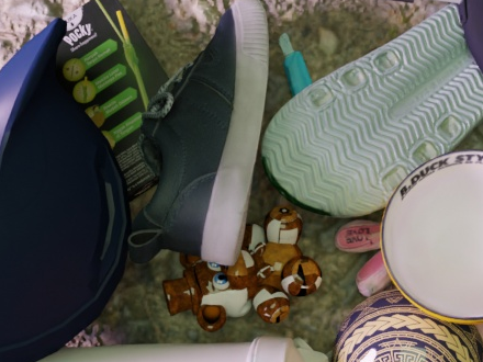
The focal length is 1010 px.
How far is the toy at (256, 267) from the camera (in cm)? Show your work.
Edges: (165, 298), (302, 227)
Physical size ≈ 11.6 cm
Apparent size = √((302 - 165)² + (298 - 227)²) = 154 px
Distance from the camera = focal length · physical size / apparent size = 1010 · 11.6 / 154 = 76.1 cm
